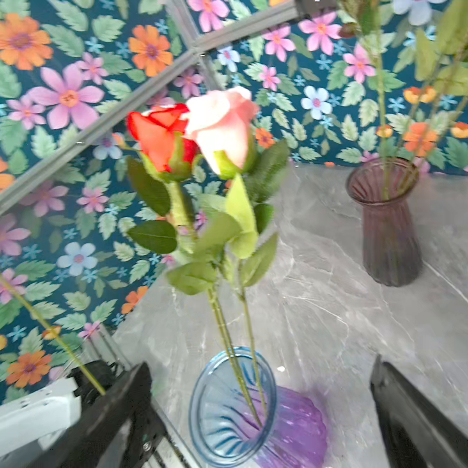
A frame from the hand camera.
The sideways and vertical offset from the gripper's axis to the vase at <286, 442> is 4 centimetres to the right and 29 centimetres down.
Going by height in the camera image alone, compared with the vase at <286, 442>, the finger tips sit higher.
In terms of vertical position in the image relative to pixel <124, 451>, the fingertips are further up.
